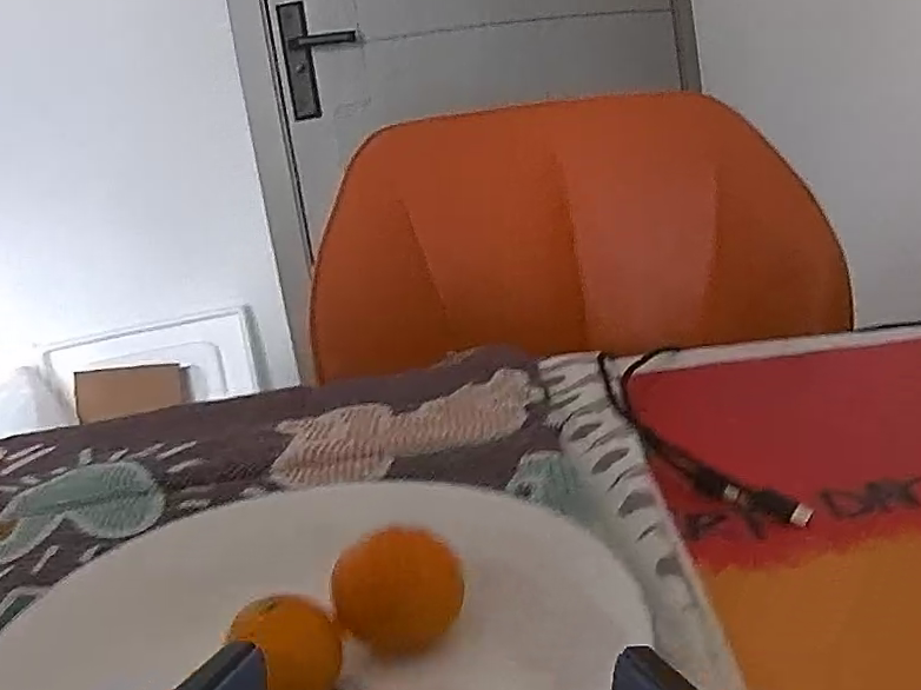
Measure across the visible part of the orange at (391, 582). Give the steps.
Actual size ≈ 4.1 cm
Edges: (353, 544), (443, 634)
Size in pixels = sqrt((443 - 353)^2 + (634 - 544)^2) = 127 px
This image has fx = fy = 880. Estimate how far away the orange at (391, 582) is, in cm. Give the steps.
Distance from the camera = focal length * actual size / size in pixels = 880 * 4.1 / 127 = 28.4 cm
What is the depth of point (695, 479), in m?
0.374
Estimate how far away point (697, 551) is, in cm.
33.2
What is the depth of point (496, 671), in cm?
25.5
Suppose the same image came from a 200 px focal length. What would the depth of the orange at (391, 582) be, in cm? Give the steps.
Distance from the camera = focal length * actual size / size in pixels = 200 * 4.1 / 127 = 6.5 cm
